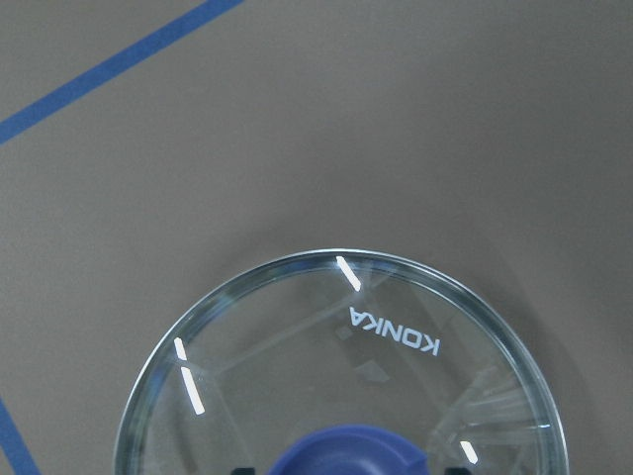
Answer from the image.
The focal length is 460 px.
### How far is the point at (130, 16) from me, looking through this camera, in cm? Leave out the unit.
23.4

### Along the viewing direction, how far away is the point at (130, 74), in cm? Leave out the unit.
23.1

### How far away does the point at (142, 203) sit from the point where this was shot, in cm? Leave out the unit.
22.5

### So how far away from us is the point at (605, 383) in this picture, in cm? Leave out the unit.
21.5

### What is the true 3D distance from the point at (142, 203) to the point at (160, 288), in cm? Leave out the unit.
4.3

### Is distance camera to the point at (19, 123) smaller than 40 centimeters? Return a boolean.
true

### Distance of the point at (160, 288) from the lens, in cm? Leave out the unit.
22.1

